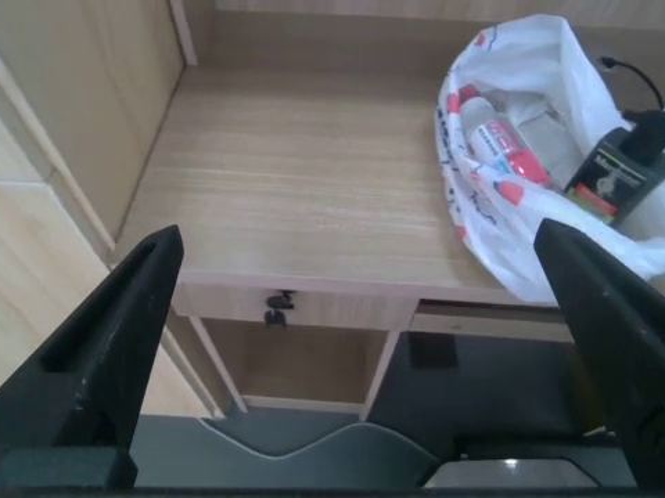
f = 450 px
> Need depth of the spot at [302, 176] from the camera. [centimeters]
~51.8 cm.
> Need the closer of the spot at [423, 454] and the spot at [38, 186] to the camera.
The spot at [38, 186].
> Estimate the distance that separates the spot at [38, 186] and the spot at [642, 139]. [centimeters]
~50.7 cm.
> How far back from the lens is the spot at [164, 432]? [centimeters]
~101.2 cm.
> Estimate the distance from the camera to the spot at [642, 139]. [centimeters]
~40.7 cm.
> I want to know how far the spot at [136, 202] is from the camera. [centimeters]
~48.3 cm.
